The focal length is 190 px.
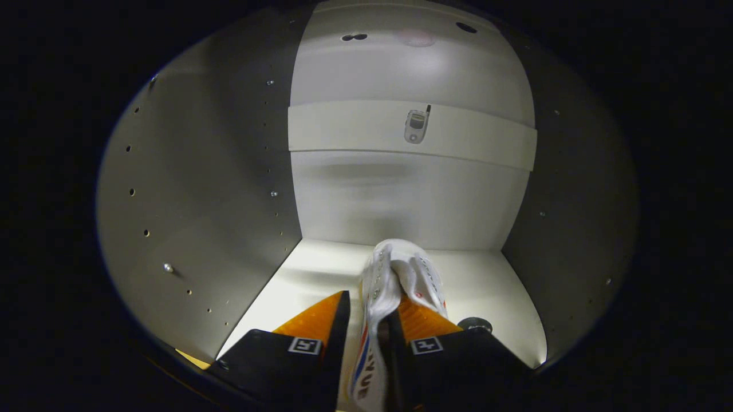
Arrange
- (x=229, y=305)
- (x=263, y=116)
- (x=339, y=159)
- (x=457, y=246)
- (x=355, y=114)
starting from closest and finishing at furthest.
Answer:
(x=229, y=305)
(x=263, y=116)
(x=355, y=114)
(x=339, y=159)
(x=457, y=246)

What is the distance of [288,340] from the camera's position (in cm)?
6.0

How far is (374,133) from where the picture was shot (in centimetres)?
19.6

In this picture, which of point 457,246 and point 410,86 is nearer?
point 410,86

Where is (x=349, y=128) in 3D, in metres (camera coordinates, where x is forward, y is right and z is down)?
(0.196, -0.024, -0.113)

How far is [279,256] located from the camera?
21.7cm

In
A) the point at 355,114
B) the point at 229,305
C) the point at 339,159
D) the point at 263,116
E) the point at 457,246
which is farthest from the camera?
the point at 457,246

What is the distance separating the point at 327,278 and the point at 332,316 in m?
0.104

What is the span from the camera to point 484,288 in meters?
0.174

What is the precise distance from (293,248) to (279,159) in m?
0.142

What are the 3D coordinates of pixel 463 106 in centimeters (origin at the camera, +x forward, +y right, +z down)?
(16.5, 10.9, -14.5)

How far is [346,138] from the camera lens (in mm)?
202

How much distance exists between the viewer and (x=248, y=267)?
16.1 centimetres

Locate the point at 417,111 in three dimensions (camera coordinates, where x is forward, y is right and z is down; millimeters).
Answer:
(177, 53, -131)

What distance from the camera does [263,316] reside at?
13.7 centimetres

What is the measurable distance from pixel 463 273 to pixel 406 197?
133 millimetres

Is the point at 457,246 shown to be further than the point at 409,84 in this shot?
Yes

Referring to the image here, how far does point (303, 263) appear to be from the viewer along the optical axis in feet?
0.717

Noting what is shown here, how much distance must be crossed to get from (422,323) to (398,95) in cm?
23.9

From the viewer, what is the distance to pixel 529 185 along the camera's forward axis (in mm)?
189

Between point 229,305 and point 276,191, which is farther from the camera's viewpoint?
point 276,191

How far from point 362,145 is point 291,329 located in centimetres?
21.0

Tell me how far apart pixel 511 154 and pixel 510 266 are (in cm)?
17.9
